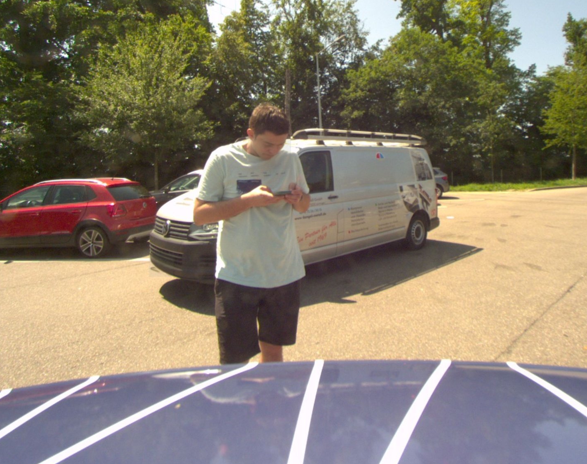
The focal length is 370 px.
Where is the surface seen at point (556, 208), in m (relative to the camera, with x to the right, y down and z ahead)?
(9.63, -0.85, 12.95)

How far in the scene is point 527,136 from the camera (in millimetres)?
34582

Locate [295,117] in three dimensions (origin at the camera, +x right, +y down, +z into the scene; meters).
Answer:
(0.28, -8.31, 26.22)

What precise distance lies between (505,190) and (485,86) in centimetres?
1112

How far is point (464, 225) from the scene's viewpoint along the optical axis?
10.1 metres

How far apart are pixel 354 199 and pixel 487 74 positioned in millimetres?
29447

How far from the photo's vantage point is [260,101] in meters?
23.8

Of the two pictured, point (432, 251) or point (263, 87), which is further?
point (263, 87)

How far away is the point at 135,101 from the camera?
53.8ft

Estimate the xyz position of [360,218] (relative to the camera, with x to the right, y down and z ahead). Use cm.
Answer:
(104, -21, 556)

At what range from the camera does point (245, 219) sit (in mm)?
1898

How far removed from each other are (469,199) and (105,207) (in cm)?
1517

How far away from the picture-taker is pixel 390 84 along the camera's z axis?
2869 centimetres

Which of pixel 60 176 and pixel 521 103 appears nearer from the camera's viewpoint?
pixel 60 176

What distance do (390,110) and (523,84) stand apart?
20.0 metres

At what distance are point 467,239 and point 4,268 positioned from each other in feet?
30.3

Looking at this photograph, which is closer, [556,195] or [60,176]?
[556,195]

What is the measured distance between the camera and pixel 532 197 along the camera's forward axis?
55.2ft

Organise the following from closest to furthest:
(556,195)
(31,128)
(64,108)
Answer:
(556,195) < (31,128) < (64,108)

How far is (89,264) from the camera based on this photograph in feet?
23.7

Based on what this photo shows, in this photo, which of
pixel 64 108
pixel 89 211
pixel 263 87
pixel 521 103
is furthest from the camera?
pixel 521 103

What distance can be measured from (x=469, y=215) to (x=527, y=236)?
12.8ft

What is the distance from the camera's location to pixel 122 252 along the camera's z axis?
27.8 feet
